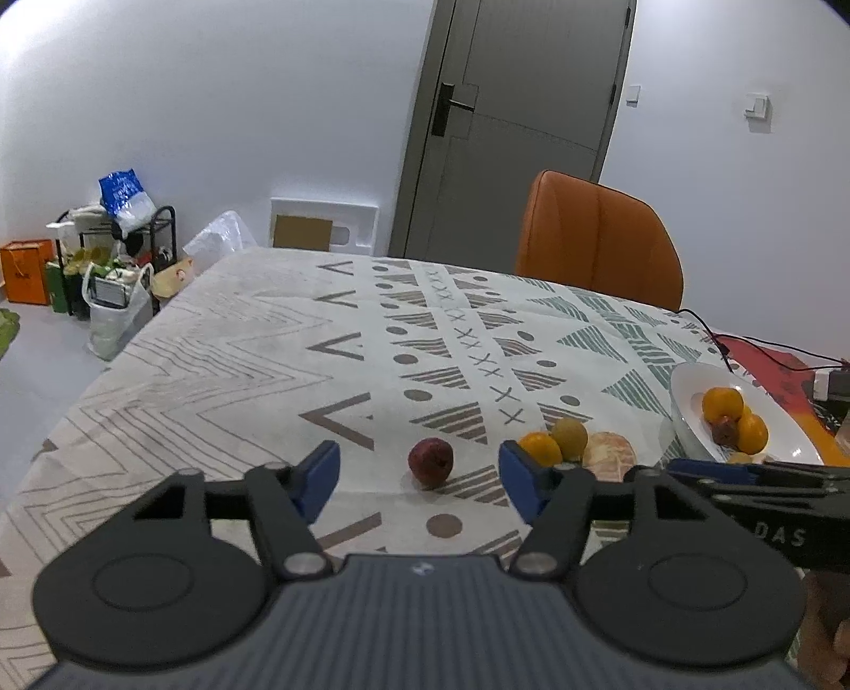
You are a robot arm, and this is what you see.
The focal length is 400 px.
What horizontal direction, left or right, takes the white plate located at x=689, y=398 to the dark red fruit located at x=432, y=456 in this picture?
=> left
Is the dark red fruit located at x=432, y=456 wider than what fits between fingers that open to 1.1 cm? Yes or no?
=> yes
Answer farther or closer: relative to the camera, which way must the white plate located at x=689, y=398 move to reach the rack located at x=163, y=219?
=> farther
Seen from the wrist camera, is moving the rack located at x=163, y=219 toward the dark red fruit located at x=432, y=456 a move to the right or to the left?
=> right
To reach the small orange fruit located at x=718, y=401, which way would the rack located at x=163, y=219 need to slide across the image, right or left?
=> right
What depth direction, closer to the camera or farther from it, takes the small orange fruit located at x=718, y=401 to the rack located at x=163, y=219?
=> farther
